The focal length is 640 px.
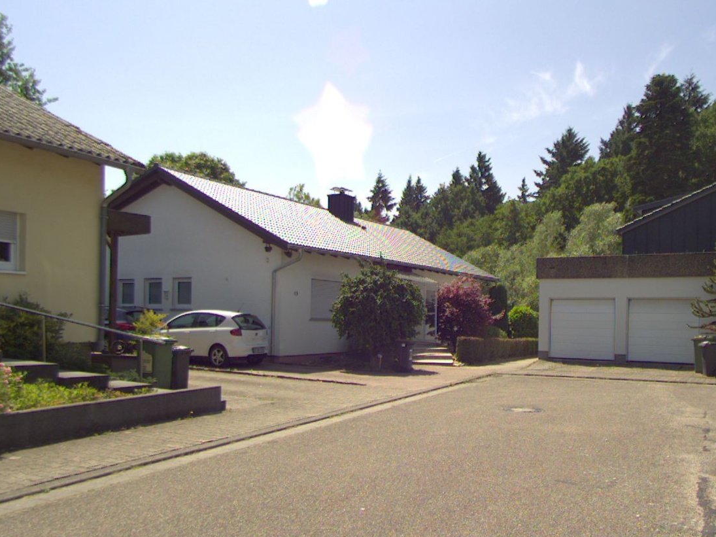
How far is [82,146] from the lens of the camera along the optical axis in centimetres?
1145

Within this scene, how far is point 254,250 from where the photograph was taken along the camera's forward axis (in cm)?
2090

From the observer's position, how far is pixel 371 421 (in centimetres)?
893

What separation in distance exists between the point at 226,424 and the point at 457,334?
49.0ft

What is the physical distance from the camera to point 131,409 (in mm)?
8636

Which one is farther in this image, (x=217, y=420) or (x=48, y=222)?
(x=48, y=222)

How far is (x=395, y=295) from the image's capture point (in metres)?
18.7

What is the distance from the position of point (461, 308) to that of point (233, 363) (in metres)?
10.1

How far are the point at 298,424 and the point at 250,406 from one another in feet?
5.55

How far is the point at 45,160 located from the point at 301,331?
10.9 m

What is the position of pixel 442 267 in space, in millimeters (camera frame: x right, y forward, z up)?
(3805, 28789, 23)

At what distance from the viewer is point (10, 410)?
713 cm

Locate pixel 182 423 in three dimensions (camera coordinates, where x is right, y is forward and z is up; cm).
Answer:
(-231, 853, -197)

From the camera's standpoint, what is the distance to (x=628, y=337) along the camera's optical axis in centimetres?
2143

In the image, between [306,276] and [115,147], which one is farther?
[306,276]

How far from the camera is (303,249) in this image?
2150cm

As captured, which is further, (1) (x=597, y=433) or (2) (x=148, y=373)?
(2) (x=148, y=373)

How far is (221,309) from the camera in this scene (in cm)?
1868

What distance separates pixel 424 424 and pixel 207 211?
15351mm

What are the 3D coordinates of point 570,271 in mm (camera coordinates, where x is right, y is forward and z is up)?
(7547, 22451, -110)

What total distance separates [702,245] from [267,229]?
13.8 m

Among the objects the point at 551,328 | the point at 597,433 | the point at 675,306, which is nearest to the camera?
the point at 597,433

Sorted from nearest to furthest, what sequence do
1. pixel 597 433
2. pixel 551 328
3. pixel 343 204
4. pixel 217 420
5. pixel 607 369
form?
pixel 597 433
pixel 217 420
pixel 607 369
pixel 551 328
pixel 343 204
